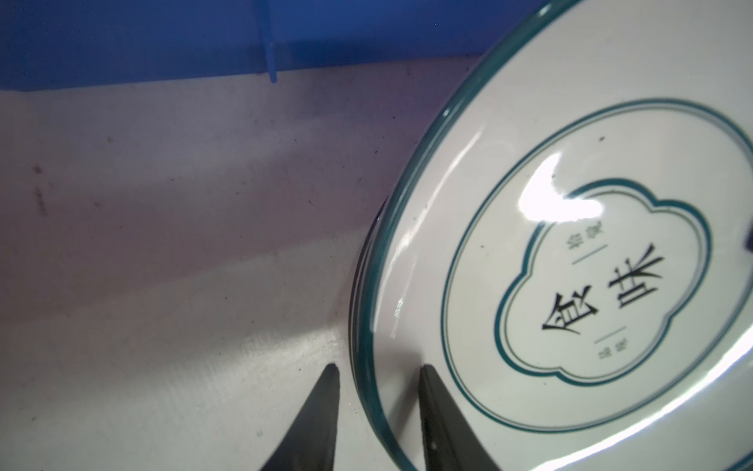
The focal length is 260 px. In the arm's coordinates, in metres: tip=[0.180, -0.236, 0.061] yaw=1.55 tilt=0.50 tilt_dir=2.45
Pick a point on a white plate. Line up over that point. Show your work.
White plate: at (555, 273)
Going straight down, the gripper lands at: (375, 383)
Offset right in the image ≈ 0.069 m
Offset up in the image ≈ 0.034 m
Image right, in the arm's axes = (cos(yaw), sin(yaw)) = (cos(1.55), sin(1.55)) = (0.021, 1.000)
Image up, in the arm's axes = (-sin(yaw), cos(yaw)) = (-1.000, 0.021)
Move = offset right · image right + offset up · image up = 0.069 · (0.021, 1.000) + 0.034 · (-1.000, 0.021) = (-0.033, 0.070) m
Goal = tip + move = (0.180, -0.236) + (-0.033, 0.070) = (0.147, -0.166) m
Length of the move = √((-0.033)² + 0.070²) = 0.077 m
Lined up before moving (within 0.02 m)? 0.077 ≥ 0.02, so no
